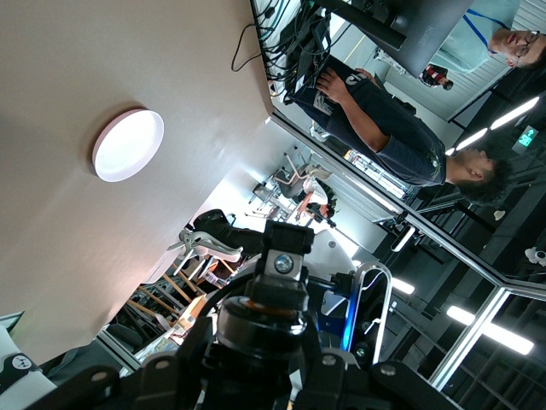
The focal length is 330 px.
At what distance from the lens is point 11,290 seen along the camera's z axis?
69.3cm

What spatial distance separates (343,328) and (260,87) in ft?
3.146

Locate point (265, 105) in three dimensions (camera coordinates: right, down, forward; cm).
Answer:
(-3.7, -38.8, 124.2)

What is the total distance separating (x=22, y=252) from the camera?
0.649 metres

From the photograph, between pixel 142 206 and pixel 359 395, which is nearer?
pixel 359 395

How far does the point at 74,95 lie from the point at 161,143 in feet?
0.978

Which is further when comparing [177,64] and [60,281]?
[60,281]

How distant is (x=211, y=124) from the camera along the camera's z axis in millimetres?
974

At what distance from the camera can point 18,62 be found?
42.6cm

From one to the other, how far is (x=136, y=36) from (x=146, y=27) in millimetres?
25

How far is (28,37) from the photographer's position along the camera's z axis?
1.375ft

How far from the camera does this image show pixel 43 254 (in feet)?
2.328

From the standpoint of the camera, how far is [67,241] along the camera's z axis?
748 mm

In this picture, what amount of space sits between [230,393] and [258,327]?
0.026 m

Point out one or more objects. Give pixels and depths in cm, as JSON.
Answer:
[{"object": "white plate", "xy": [128, 144], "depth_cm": 69.9}]

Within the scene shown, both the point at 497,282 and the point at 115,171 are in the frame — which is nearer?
the point at 115,171

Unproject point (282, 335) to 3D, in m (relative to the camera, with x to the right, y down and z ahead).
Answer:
(0.003, 0.048, 0.126)

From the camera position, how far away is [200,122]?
922 mm
